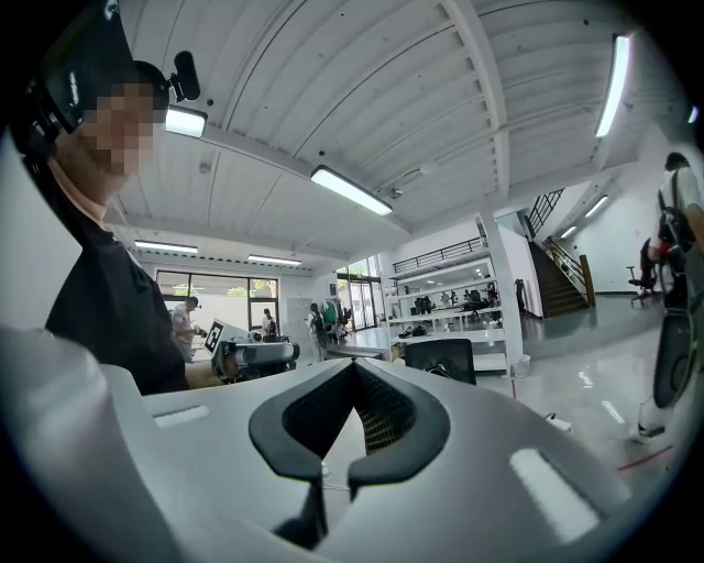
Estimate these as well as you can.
Question: Along the viewing direction, how far away is point (309, 230) (feet)?
Answer: 10.1 ft.

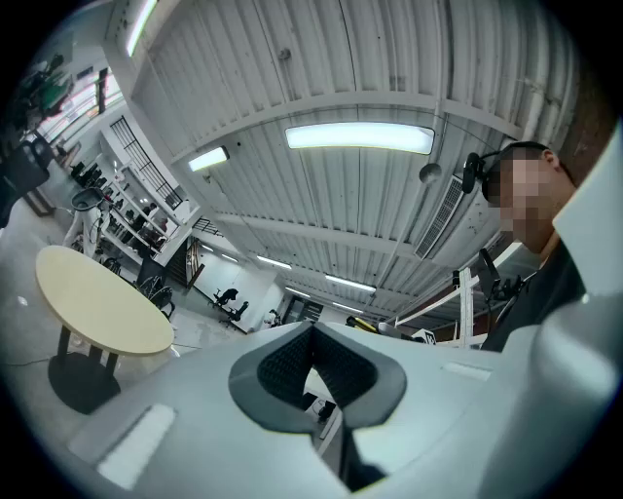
Question: Along the viewing direction, how far away is point (393, 196) (feet)?
Answer: 5.3 ft.

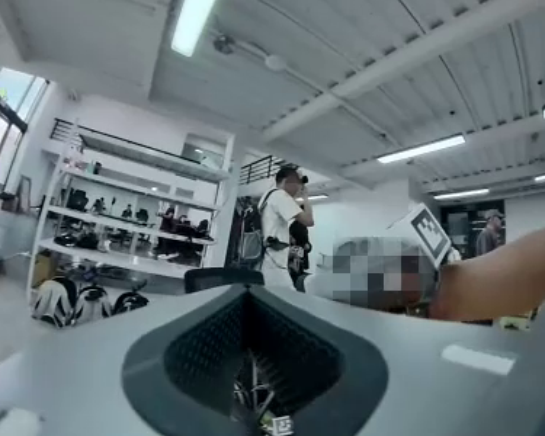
Question: Along the viewing direction, how far away is point (362, 92) (feet)?
Answer: 6.4 ft.

